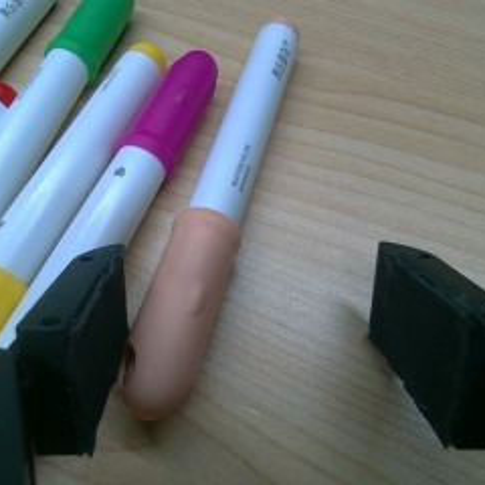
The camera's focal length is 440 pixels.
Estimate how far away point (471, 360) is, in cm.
6.4
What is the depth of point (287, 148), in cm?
13.9
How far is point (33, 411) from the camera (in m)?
0.06
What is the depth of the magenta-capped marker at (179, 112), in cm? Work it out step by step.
True size ~ 1.5 cm
Edges: (153, 95), (197, 124)
Size in pixels = sqrt((197 - 153)**2 + (124 - 95)**2) = 53 px
Depth = focal length * true size / size in pixels = 440 * 1.5 / 53 = 12.5 cm
